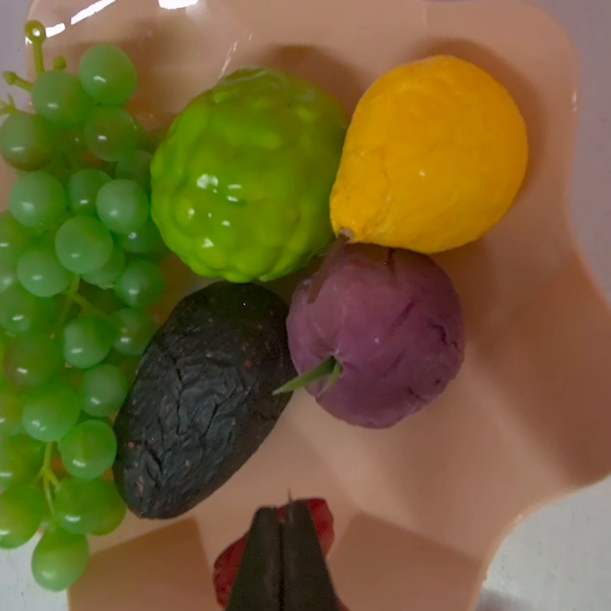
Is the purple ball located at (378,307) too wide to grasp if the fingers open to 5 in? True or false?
false

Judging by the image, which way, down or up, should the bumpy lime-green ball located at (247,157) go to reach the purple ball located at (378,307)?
down

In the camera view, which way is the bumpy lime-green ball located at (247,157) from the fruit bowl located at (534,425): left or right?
left

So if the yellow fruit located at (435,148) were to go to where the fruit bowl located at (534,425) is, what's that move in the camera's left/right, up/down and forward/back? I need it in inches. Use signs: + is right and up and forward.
(+1.4, -2.9, +0.6)

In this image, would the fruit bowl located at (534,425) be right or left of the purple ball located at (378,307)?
right

